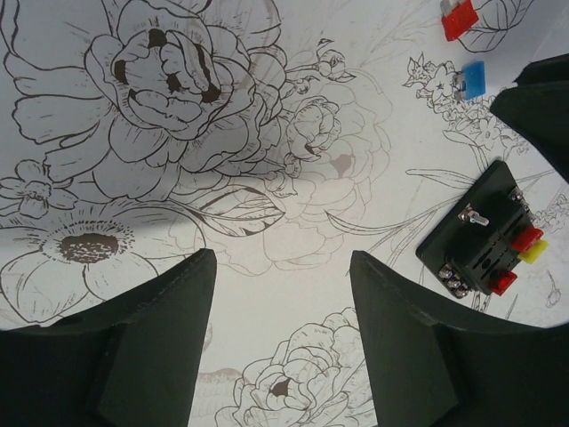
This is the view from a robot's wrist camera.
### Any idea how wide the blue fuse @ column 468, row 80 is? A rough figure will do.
17 millimeters

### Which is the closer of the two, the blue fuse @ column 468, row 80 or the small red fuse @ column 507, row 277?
The blue fuse

